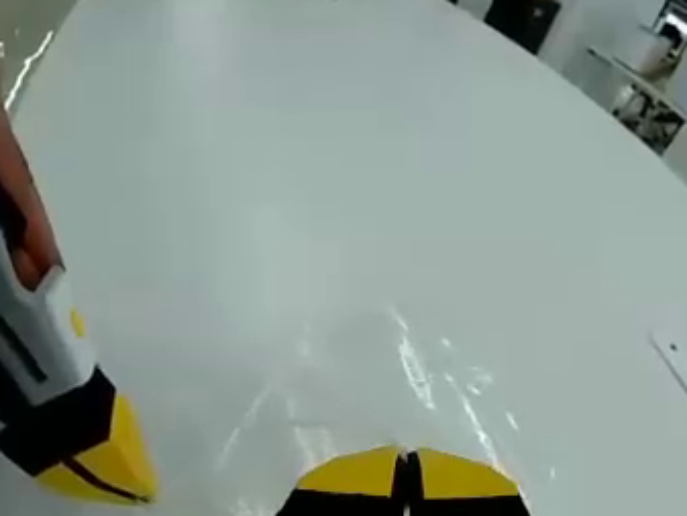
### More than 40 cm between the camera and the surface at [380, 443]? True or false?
false

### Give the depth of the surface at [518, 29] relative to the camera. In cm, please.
about 196.2 cm

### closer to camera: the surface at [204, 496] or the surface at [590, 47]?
the surface at [204, 496]

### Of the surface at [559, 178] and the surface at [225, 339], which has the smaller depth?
the surface at [225, 339]

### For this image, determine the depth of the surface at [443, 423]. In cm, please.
about 25.7 cm

